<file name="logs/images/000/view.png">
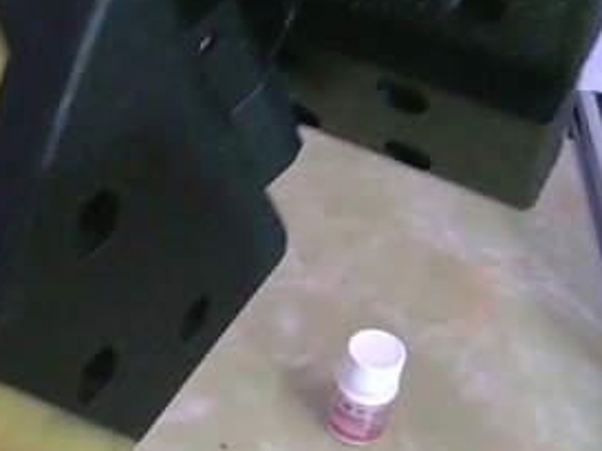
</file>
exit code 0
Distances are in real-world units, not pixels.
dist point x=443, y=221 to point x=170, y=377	467 millimeters
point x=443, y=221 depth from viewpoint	549 millimeters
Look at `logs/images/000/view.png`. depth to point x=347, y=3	96 millimeters
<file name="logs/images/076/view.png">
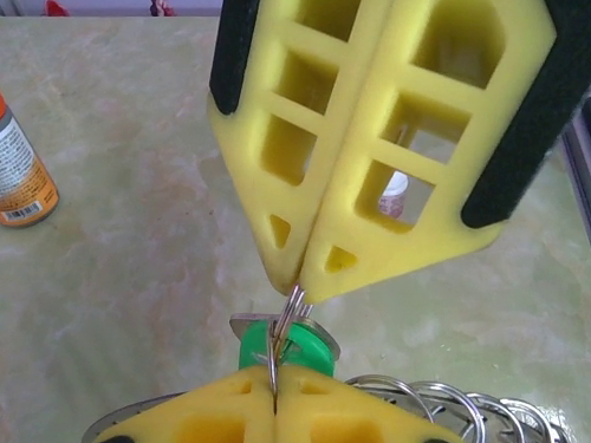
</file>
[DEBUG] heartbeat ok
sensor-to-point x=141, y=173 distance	397 millimeters
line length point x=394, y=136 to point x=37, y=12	806 millimeters
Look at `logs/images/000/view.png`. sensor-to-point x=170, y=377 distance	93 millimeters
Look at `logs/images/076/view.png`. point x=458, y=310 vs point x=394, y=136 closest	point x=394, y=136
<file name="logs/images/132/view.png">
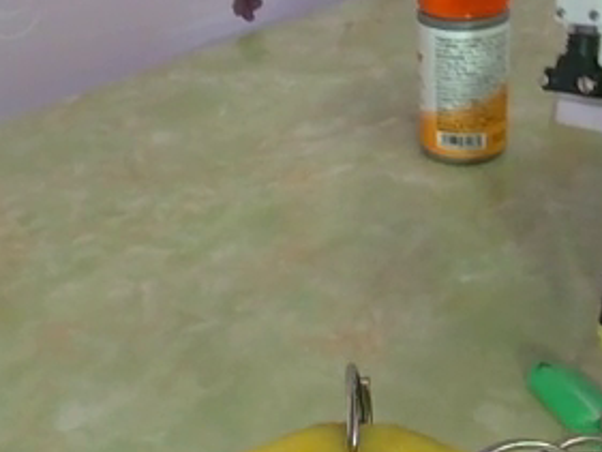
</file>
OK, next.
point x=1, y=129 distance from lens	591 millimeters
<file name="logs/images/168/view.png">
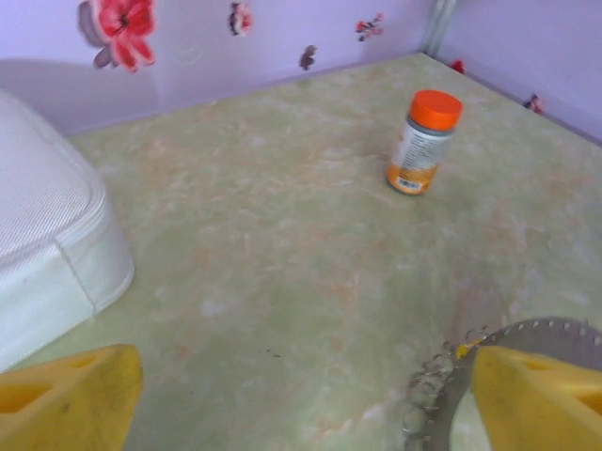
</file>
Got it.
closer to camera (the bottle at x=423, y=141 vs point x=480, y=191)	the bottle at x=423, y=141
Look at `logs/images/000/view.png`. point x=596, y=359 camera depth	468 millimeters
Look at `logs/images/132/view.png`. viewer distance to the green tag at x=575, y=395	319 millimeters
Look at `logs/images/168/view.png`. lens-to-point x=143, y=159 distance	434 millimeters
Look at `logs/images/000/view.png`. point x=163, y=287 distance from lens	82 millimeters
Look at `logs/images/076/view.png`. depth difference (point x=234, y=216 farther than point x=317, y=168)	284 millimeters
